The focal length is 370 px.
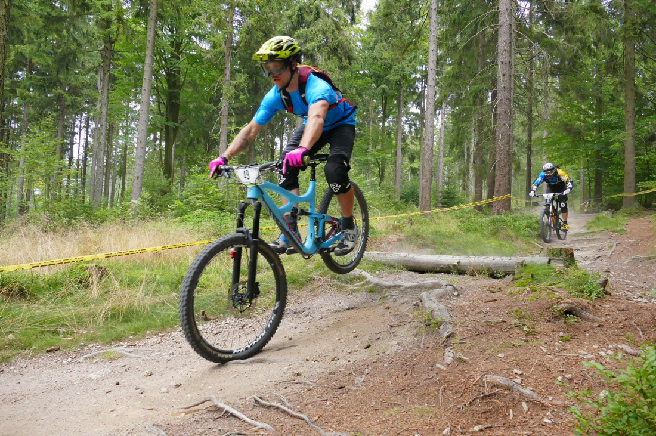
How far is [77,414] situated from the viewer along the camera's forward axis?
92.9 inches

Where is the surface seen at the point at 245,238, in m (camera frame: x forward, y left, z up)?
(3.02, 0.68, -0.17)

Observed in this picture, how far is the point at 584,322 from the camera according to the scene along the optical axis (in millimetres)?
2764

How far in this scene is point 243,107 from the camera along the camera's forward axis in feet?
71.2

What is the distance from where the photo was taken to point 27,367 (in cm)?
330

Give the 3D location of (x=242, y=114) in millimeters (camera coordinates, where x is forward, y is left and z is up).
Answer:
(22031, 5138, 6194)

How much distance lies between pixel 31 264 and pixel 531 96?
671 inches

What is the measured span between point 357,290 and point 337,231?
0.98m

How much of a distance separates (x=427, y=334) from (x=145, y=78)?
561 inches

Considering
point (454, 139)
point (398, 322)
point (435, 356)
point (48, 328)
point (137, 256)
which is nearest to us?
point (435, 356)

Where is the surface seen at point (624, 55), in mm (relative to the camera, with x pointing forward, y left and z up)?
(14453, -11685, 6412)

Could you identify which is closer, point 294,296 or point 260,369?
point 260,369

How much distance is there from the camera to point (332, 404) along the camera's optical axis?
211 centimetres

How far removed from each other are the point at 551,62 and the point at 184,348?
15.4 m

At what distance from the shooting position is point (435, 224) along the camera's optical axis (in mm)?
11164

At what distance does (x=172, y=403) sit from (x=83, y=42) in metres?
20.7

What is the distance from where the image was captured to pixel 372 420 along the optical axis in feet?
6.18

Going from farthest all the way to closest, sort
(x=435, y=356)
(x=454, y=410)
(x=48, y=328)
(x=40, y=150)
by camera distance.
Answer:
(x=40, y=150), (x=48, y=328), (x=435, y=356), (x=454, y=410)

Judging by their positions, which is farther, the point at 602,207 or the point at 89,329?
the point at 602,207

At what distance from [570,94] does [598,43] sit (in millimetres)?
2818

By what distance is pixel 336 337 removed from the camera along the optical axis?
332 centimetres

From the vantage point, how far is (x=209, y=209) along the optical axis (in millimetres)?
12812

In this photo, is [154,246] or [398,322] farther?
[154,246]
